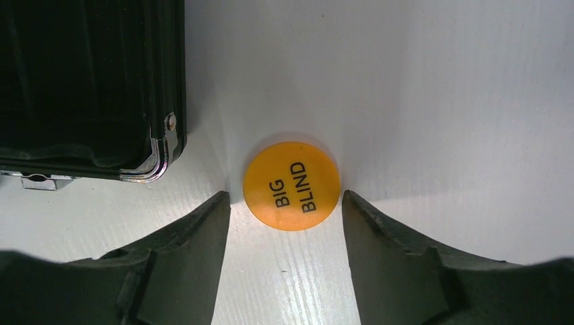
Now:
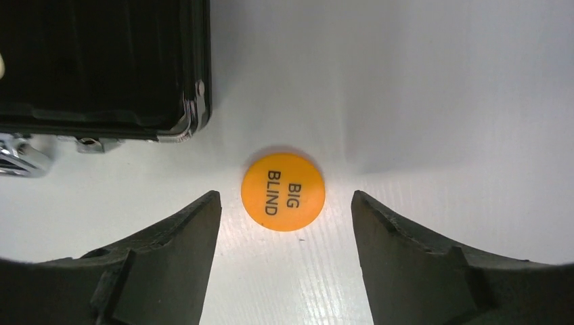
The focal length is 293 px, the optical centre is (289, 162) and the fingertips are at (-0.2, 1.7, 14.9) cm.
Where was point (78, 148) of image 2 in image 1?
[25, 184]
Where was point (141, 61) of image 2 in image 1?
[103, 82]
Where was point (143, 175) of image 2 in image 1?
[110, 200]
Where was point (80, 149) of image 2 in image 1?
[28, 186]
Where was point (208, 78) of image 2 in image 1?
[181, 106]
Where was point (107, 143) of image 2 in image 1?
[61, 180]
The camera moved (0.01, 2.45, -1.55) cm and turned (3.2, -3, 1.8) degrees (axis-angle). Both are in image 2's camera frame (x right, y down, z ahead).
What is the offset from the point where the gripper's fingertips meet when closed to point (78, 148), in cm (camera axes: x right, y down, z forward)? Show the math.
In image 1: (25, 184)
Lens distortion: small
With the camera's turn undone = (25, 184) rotated by (-3.2, 3, -1.8) degrees = (51, 207)
Parallax in y = 207 − 148 = 59 px
Pixels from centre = 207 − 162 = 45 px
Depth = (focal length × move down − pixels from centre × move ahead) ÷ parallax = (293 × 2.45 − 45 × (-1.55)) ÷ 59 = (717.85 − (-69.75)) ÷ 59 = 787.6 ÷ 59 = 13.3 cm
Right of the camera ≈ -9.7 cm
Down from the camera ≈ -0.7 cm
Offset = (right, down, depth) − fingertips = (-9.7, -0.7, 13.3) − (-0.2, 1.7, 14.9) = (-9.5, -2.4, -1.6) cm
If I closed now, would that point be between the fingertips? no
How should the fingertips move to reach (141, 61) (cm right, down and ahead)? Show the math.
In image 1: (103, 82)
Lens distortion: small
With the camera's turn undone = (103, 82) rotated by (-3.2, 3, -1.8) degrees = (124, 107)
Parallax in y = 107 − 61 = 46 px
Pixels from centre = 107 − 162 = -55 px
Depth = (focal length × move down − pixels from centre × move ahead) ÷ parallax = (293 × 2.45 − (-55) × (-1.55)) ÷ 46 = (717.85 − 85.25) ÷ 46 = 632.6 ÷ 46 = 13.8 cm
Right of the camera = (x − centre x) × depth ÷ focal length = (141 − 289) × 13.8 ÷ 293 = -7.0 cm
Down from the camera = (y − centre y) × depth ÷ focal length = (61 − 162) × 13.8 ÷ 293 = -4.8 cm
Offset = (right, down, depth) − fingertips = (-7.0, -4.8, 13.8) − (-0.2, 1.7, 14.9) = (-6.8, -6.5, -1.1) cm
If I closed now, would that point be between the fingertips? no
